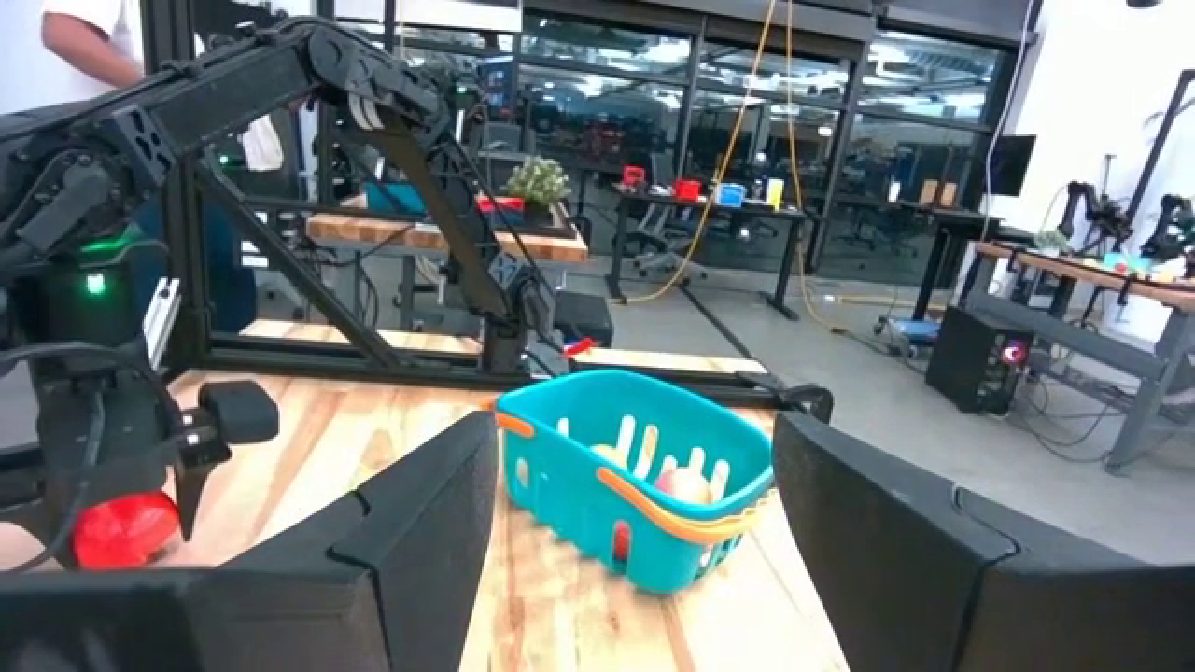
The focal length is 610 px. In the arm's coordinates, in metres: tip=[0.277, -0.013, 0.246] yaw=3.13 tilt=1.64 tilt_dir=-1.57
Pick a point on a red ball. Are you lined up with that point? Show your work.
Red ball: at (126, 529)
Going straight down, the gripper lands: below the picture
Gap right in the picture: about -0.286 m
Gap up in the picture: about 0.227 m
Picture right, in the arm's axes = (cos(yaw), sin(yaw)) = (cos(3.13), sin(3.13)) = (-1.000, 0.012)
Picture up, in the arm's axes = (-sin(yaw), cos(yaw)) = (-0.012, -1.000)
Move = gap right * picture right + gap up * picture up = -0.286 * (-1.000, 0.012) + 0.227 * (-0.012, -1.000) = (0.283, -0.230) m
New position = tip + move = (0.277, -0.013) + (0.283, -0.230) = (0.560, -0.243) m
Length of the move = sqrt(0.283^2 + (-0.230)^2) = 0.365 m
Lined up (within 0.02 m)? 0.365 >= 0.02, so no
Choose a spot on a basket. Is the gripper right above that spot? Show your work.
Basket: at (658, 538)
Going straight down, the gripper lands: below the picture
Gap right in the picture: about 0.057 m
Gap up in the picture: about 0.265 m
Picture right, in the arm's axes = (cos(yaw), sin(yaw)) = (cos(3.13), sin(3.13)) = (-1.000, 0.012)
Picture up, in the arm's axes = (-sin(yaw), cos(yaw)) = (-0.012, -1.000)
Move = gap right * picture right + gap up * picture up = 0.057 * (-1.000, 0.012) + 0.265 * (-0.012, -1.000) = (-0.060, -0.264) m
New position = tip + move = (0.277, -0.013) + (-0.060, -0.264) = (0.217, -0.277) m
Length of the move = sqrt((-0.060)^2 + (-0.264)^2) = 0.271 m
Lined up (within 0.02 m)? 0.271 >= 0.02, so no
